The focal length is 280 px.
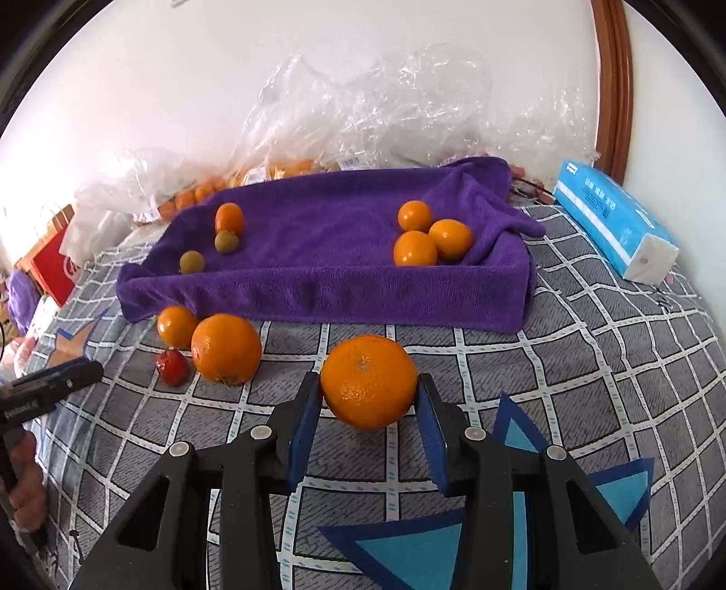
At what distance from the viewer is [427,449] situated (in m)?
0.09

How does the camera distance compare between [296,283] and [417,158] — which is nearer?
[296,283]

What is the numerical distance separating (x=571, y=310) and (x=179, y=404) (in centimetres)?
26.3

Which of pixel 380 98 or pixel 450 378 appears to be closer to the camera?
pixel 450 378

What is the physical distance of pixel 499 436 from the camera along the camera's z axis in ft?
0.38

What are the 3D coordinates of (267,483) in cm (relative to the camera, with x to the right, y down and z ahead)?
(-2.8, 4.8, 6.3)

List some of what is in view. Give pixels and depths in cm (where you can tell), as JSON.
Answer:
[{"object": "red fruit", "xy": [173, 366], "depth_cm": 14.6}, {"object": "purple towel tray", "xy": [318, 286], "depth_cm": 16.7}, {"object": "large orange", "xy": [369, 363], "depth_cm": 10.7}, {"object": "blue tissue pack", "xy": [613, 223]}, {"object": "checked blanket", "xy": [567, 345], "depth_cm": 13.7}]

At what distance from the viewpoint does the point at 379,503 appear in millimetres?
99

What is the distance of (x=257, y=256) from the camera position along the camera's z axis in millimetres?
243

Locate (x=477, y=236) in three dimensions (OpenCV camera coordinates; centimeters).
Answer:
(8.6, -5.8, 20.5)

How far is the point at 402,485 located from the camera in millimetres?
105

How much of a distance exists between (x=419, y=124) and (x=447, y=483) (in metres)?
0.35

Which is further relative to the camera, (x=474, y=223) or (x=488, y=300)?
(x=474, y=223)

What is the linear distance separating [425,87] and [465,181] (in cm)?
12.3

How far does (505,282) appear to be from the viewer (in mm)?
149

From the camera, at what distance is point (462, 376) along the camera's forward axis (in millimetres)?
145

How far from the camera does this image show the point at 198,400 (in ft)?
0.47

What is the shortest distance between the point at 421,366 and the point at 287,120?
0.41 metres
